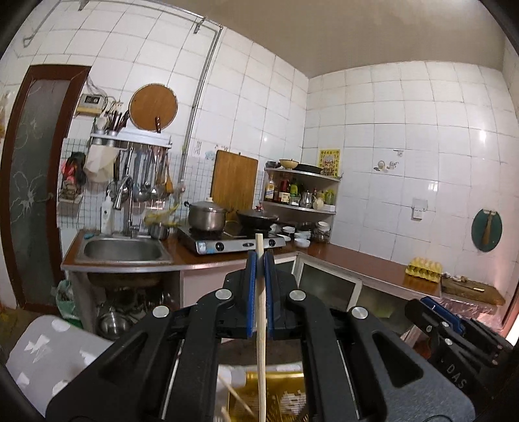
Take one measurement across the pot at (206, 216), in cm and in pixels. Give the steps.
Real size ≈ 25.0 cm
Edges: (187, 218), (226, 212)
Size in pixels = √((226 - 187)² + (218 - 212)²) = 39 px
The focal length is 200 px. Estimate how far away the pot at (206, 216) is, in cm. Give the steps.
Depth = focal length · real size / size in pixels = 200 · 25.0 / 39 = 128.2 cm
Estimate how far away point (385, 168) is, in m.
1.540
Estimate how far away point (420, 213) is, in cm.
127.0
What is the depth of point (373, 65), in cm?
152.1
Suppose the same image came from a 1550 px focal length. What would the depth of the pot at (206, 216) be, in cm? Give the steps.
Depth = focal length · real size / size in pixels = 1550 · 25.0 / 39 = 993.6 cm
